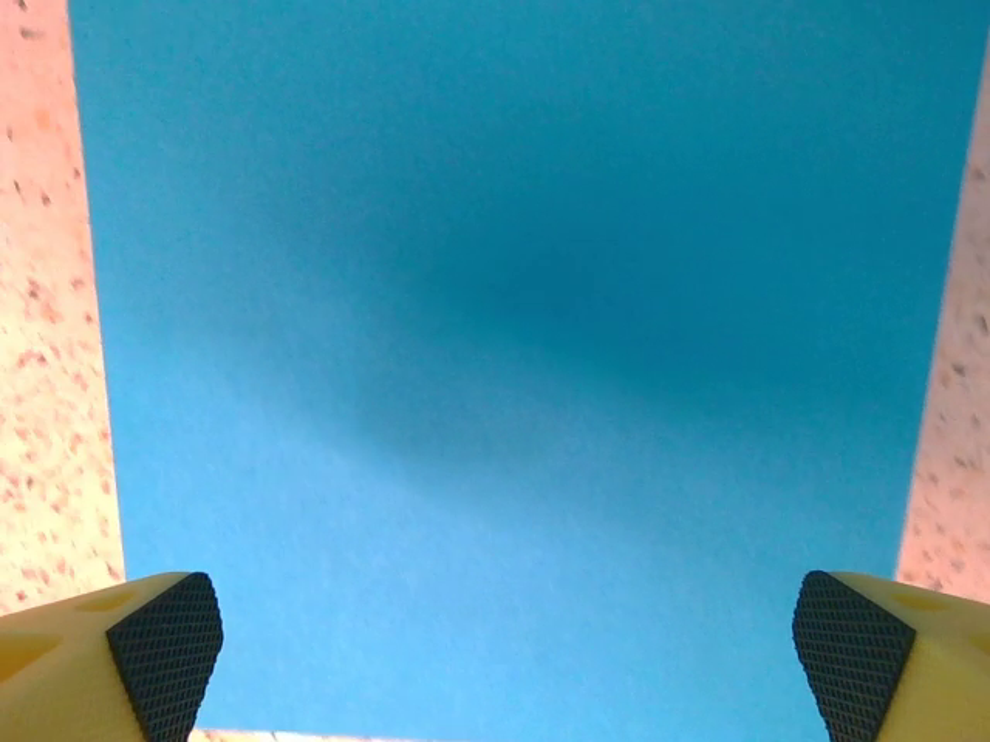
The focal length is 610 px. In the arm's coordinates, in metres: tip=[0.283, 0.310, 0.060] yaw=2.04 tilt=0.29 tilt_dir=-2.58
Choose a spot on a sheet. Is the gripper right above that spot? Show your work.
Sheet: at (511, 309)
Where the gripper would land: (510, 487)
Gap right in the image ≈ 0.000 m
Gap up in the image ≈ 0.042 m
Image right, in the arm's axes = (cos(yaw), sin(yaw)) = (cos(2.04), sin(2.04)) = (-0.452, 0.892)
Image up, in the arm's axes = (-sin(yaw), cos(yaw)) = (-0.892, -0.452)
Move = gap right × image right + gap up × image up = 0.000 × (-0.452, 0.892) + 0.042 × (-0.892, -0.452) = (-0.037, -0.019) m
Goal = tip + move = (0.283, 0.310) + (-0.037, -0.019) = (0.246, 0.291) m
Length of the move = √((-0.037)² + (-0.019)²) = 0.042 m
Lined up (within 0.02 m)? 0.042 ≥ 0.02, so no
